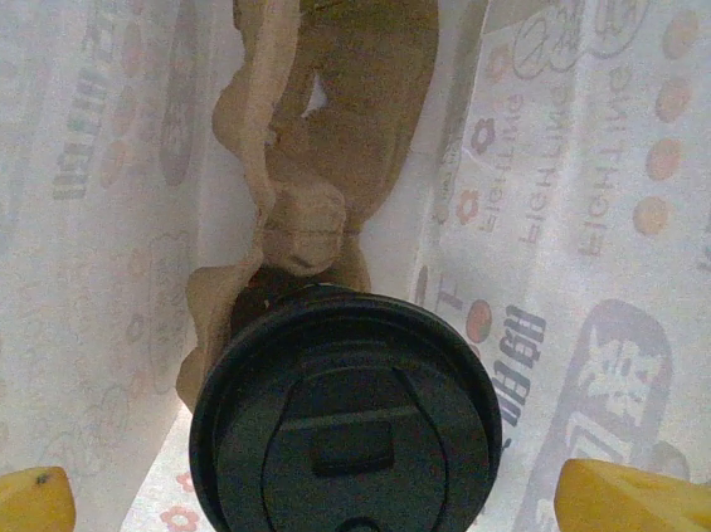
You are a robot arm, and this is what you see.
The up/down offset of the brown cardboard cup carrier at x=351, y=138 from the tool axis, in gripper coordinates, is 4.5 centimetres up.
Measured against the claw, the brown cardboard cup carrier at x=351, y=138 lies right.
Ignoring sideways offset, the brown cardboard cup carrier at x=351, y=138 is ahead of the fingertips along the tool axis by 15.5 centimetres.
